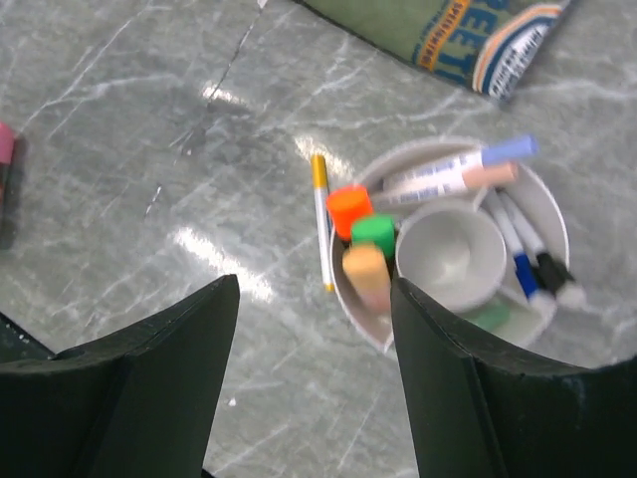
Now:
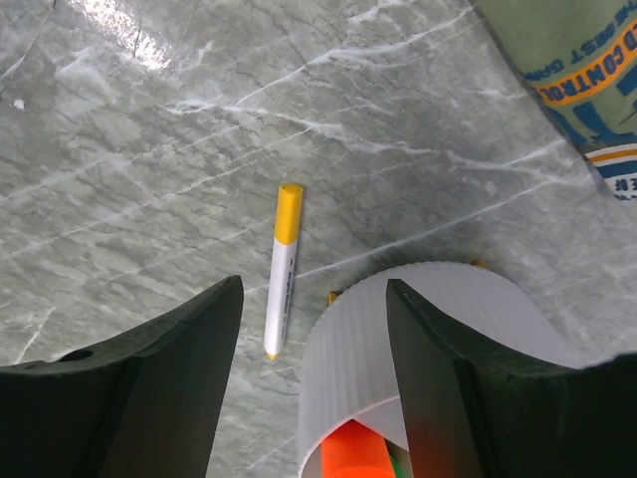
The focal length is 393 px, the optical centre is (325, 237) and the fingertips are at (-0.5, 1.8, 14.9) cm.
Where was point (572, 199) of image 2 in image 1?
[489, 120]
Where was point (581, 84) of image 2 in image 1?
[432, 47]
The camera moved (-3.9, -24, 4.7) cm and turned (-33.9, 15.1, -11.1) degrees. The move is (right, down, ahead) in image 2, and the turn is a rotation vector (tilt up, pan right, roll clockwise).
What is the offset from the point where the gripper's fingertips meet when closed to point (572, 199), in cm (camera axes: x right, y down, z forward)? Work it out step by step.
In image 1: (489, 120)
Lens distortion: small
Without the rotation = (489, 120) rotated by (33.9, -15.1, 11.1) degrees = (470, -158)
Shift in y = -158 − 199 = -357 px
Pixels from centre = -158 − 237 = -395 px
Depth = (focal length × move down − pixels from centre × move ahead) / shift = (393 × (-24) − (-395) × 4.7) / (-357) = (-9432 − (-1856.5)) / (-357) = -7575.5 / (-357) = 21.2 cm
Right of the camera ≈ 13.5 cm
Down from the camera ≈ -2.0 cm
Offset = (right, down, depth) − fingertips = (13.5, -2.0, 21.2) − (-0.5, 1.8, 14.9) = (14.0, -3.8, 6.3) cm
If I closed now, would that point be between the fingertips? no
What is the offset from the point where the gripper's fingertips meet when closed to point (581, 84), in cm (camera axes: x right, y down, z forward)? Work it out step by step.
In image 1: (432, 47)
Lens distortion: small
Without the rotation = (432, 47) rotated by (33.9, -15.1, 11.1) degrees = (446, -351)
Shift in y = -351 − 84 = -435 px
Pixels from centre = -351 − 237 = -588 px
Depth = (focal length × move down − pixels from centre × move ahead) / shift = (393 × (-24) − (-588) × 4.7) / (-435) = (-9432 − (-2763.6)) / (-435) = -6668.4 / (-435) = 15.3 cm
Right of the camera = (x − centre x) × depth / focal length = (581 − 325) × 15.3 / 393 = 10.0 cm
Down from the camera = (y − centre y) × depth / focal length = (84 − 237) × 15.3 / 393 = -6.0 cm
Offset = (right, down, depth) − fingertips = (10.0, -6.0, 15.3) − (-0.5, 1.8, 14.9) = (10.5, -7.8, 0.4) cm
If I closed now, would that point be between the fingertips? no
